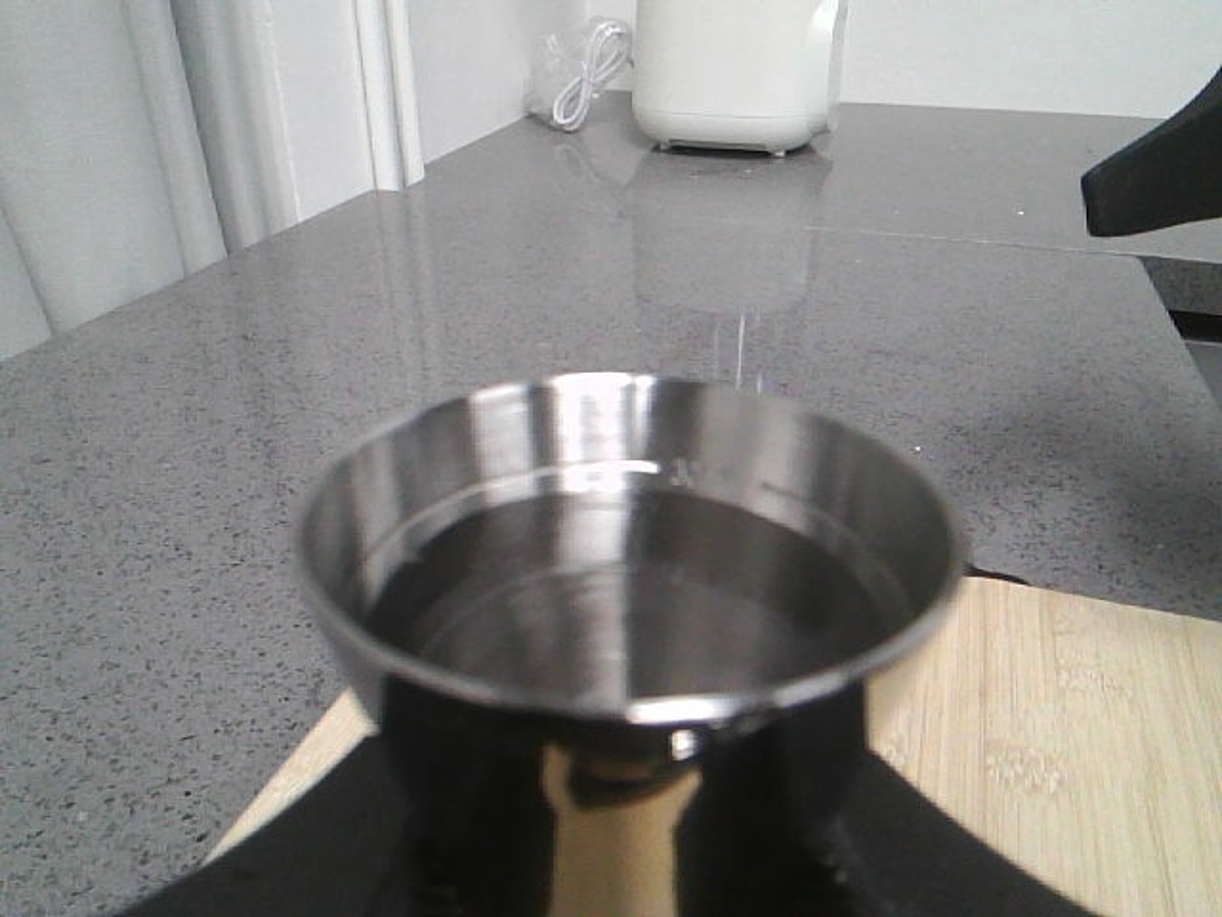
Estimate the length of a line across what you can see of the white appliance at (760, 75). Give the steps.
True size ≈ 21.2 cm
Opposite edges: (635, 71), (839, 78)
Size in pixels = √((839 − 635)² + (78 − 71)²) = 204 px
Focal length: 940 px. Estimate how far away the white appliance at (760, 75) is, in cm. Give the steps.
Depth = focal length × true size ÷ size in pixels = 940 × 21.2 ÷ 204 = 97.7 cm
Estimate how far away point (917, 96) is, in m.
1.244
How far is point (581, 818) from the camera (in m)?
0.066
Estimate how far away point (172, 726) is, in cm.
28.9
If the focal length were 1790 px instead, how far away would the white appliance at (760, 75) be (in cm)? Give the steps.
Depth = focal length × true size ÷ size in pixels = 1790 × 21.2 ÷ 204 = 186.0 cm
